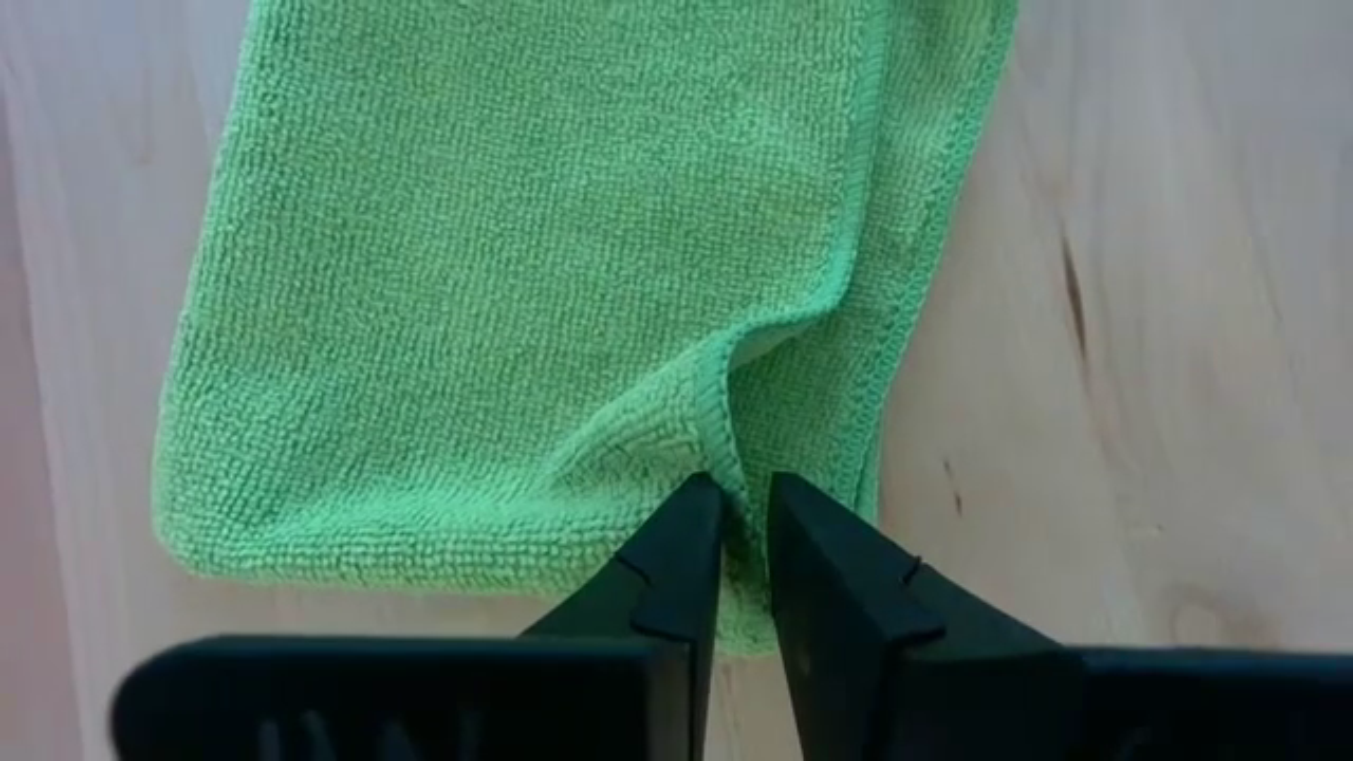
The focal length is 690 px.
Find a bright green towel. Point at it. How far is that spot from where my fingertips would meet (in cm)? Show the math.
Where the fingertips would meet: at (746, 506), depth ≈ 11.0 cm
Bright green towel: at (580, 208), depth ≈ 14.1 cm
Ahead = object depth − fingertip depth = 14.1 − 11.0 = 3.1 cm
Right of the fingertips ≈ -3.1 cm
Down from the fingertips ≈ -5.6 cm
Total distance = √(ahead² + right² + down²) = √(3.1² + (-3.1)² + (-5.6)²) = 7.1 cm
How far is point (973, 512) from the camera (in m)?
0.151
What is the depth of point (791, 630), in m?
0.087
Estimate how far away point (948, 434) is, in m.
0.153
